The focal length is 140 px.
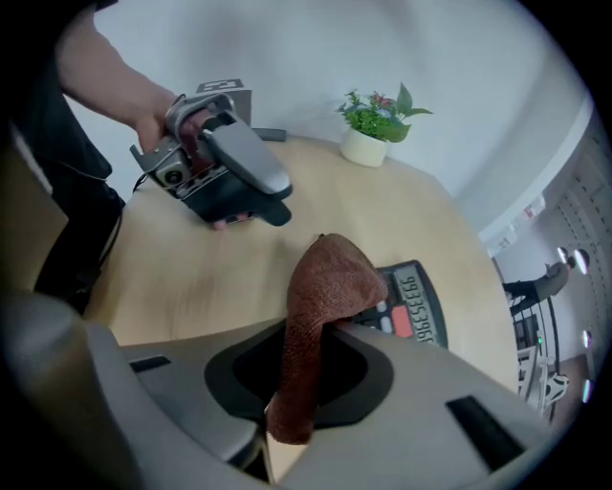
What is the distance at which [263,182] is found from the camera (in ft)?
0.294

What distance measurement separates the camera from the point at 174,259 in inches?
5.30

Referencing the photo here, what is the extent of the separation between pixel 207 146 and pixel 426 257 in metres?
0.342

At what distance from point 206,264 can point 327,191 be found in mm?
217

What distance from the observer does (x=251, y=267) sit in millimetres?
150

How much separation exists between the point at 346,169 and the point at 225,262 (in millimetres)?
314

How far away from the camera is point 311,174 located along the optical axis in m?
0.268

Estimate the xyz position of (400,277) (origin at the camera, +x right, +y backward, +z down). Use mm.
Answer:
(102, -136, 35)

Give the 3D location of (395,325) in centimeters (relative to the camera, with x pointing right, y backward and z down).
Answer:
(8.5, -11.2, 7.7)

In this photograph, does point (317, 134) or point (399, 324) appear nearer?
point (399, 324)

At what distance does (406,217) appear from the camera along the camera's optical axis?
25.8 cm

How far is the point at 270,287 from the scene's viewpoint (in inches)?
5.60

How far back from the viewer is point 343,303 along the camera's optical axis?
0.296ft

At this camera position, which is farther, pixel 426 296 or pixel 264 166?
pixel 426 296

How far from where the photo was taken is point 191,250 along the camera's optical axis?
14.5 centimetres

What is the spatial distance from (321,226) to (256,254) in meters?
0.095

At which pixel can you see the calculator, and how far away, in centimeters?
(413,304), 11.9 centimeters

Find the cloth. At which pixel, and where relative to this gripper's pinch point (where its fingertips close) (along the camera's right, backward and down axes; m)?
(326,287), offset (0.021, 0.013, -0.024)

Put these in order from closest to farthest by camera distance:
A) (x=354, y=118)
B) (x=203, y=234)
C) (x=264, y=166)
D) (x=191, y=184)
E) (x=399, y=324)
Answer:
(x=264, y=166)
(x=399, y=324)
(x=191, y=184)
(x=203, y=234)
(x=354, y=118)
